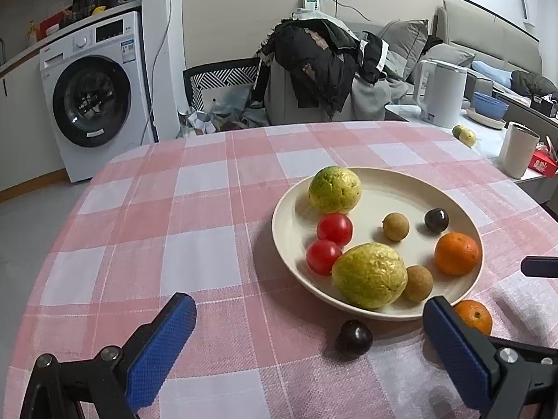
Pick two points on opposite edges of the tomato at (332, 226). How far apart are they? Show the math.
True size ≈ 3.1 cm
Edge pixels: (319, 222), (352, 234)
Apparent size = sqrt((352 - 319)^2 + (234 - 222)^2) = 35 px
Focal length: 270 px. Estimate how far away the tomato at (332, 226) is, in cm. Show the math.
Distance = focal length * true size / apparent size = 270 * 3.1 / 35 = 23.9 cm
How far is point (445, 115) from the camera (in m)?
0.846
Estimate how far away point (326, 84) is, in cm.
104.4
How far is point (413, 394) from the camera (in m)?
0.140
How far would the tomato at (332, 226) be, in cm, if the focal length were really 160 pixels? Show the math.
Distance = focal length * true size / apparent size = 160 * 3.1 / 35 = 14.2 cm
